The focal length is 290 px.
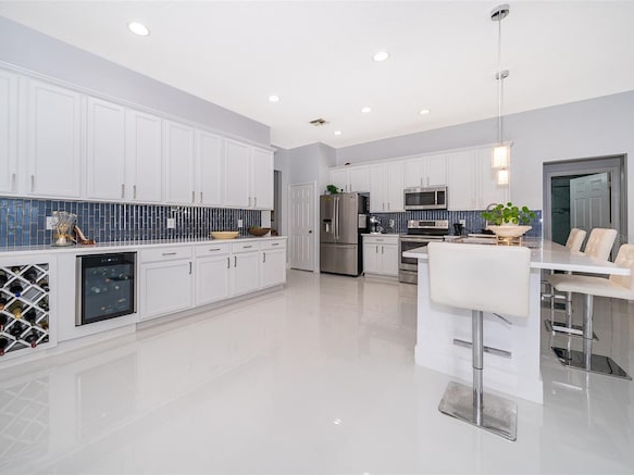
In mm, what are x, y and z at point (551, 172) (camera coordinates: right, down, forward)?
(3830, -1065, 4807)

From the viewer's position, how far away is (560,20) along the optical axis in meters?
2.55

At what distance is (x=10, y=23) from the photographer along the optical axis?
8.20ft

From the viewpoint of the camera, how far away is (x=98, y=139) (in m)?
2.87

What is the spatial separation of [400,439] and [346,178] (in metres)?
5.45

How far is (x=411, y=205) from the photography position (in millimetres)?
5552

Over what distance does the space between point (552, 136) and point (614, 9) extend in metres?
2.48

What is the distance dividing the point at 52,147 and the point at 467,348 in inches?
153

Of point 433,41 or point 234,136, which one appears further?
point 234,136

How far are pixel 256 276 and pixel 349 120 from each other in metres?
3.11

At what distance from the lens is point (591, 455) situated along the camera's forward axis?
1.39 m

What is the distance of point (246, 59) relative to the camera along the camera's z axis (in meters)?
3.08

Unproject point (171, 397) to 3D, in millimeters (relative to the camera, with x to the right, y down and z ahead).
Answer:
(-926, 1014, 1796)

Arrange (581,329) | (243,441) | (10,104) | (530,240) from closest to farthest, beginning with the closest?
(243,441)
(10,104)
(581,329)
(530,240)

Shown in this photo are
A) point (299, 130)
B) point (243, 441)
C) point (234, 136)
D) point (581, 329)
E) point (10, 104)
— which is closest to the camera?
point (243, 441)

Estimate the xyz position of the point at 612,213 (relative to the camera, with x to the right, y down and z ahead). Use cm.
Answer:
(439, -36, 440)

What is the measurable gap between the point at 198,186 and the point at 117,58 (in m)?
1.58

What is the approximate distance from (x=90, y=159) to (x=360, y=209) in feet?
14.5

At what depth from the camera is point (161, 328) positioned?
2976 millimetres

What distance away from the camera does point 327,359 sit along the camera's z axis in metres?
2.35

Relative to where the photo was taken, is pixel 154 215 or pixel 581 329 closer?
pixel 581 329

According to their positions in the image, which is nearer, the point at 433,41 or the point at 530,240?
the point at 433,41

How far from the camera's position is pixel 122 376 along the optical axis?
2.03 meters
